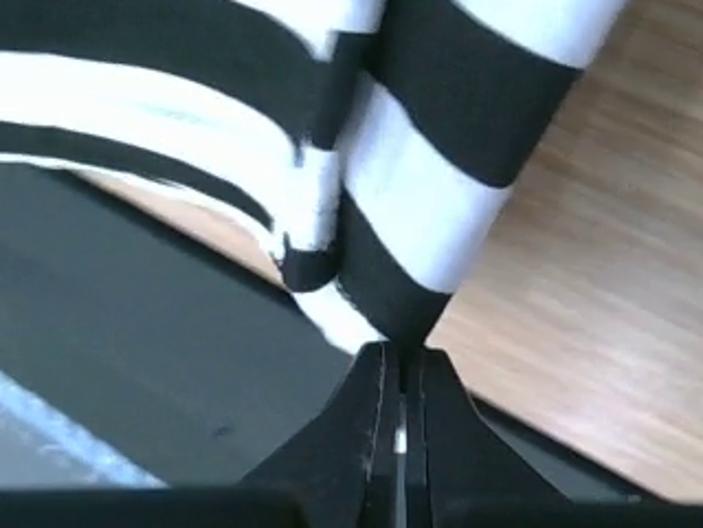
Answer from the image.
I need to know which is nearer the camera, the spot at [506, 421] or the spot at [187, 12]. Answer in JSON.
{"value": "spot at [187, 12]"}
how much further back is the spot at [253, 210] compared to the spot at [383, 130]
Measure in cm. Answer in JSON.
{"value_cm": 3.7}
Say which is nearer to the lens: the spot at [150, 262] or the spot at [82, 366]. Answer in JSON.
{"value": "spot at [150, 262]"}
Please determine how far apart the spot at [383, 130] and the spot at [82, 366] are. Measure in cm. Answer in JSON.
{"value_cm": 18.6}
